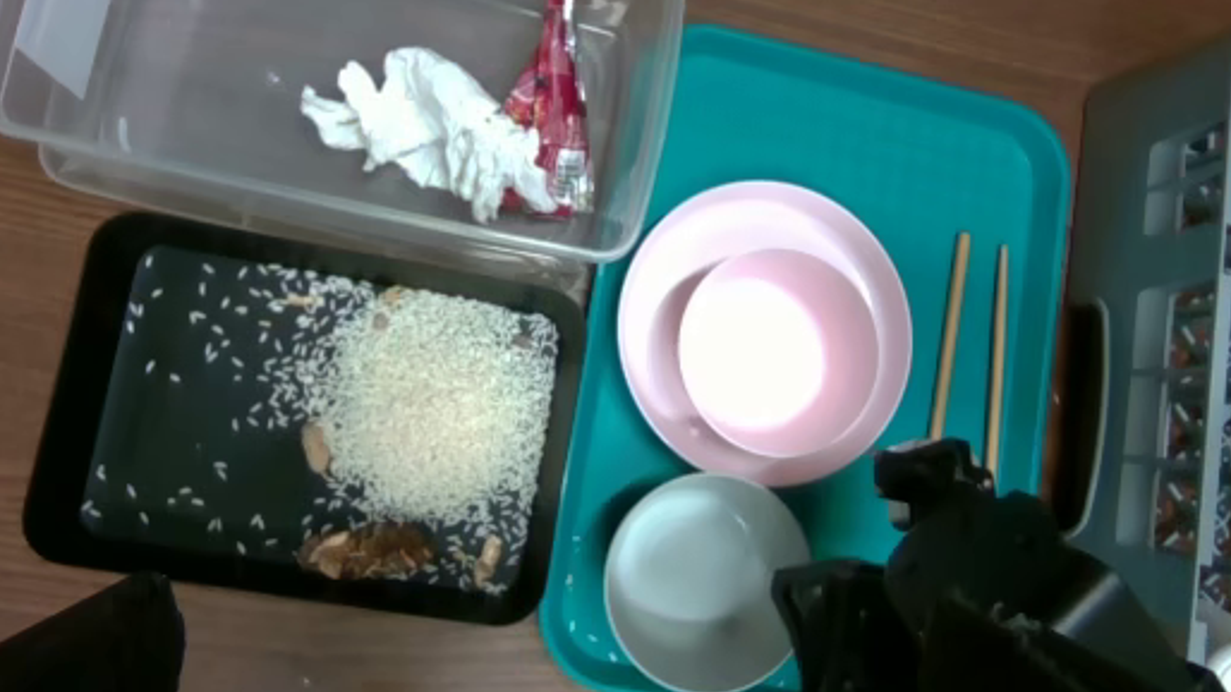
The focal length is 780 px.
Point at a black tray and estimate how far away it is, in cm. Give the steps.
Pixel: (135, 422)
Endpoints: (57, 379), (564, 469)
Size in pixels = √((564 - 57)² + (469 - 379)²) = 515 px
Actual size ≈ 27.6 cm
Distance from the camera = focal length × actual size / size in pixels = 780 × 27.6 / 515 = 41.8 cm
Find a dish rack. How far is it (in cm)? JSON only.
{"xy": [1193, 259], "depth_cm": 44.3}
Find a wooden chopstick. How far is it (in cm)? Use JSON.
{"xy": [961, 257], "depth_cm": 50.7}
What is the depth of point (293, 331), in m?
0.450
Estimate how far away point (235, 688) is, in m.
0.430
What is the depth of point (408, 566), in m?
0.418
